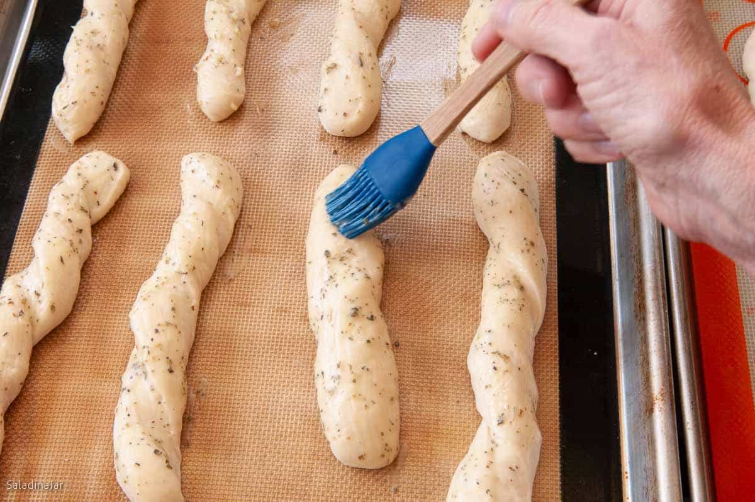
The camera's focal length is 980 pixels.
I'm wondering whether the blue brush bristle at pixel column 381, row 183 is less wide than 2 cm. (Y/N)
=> N
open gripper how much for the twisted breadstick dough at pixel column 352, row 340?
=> 3.5 cm
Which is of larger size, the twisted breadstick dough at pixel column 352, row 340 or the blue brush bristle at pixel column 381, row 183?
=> the twisted breadstick dough
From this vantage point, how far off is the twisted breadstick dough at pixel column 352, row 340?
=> 49.5 cm
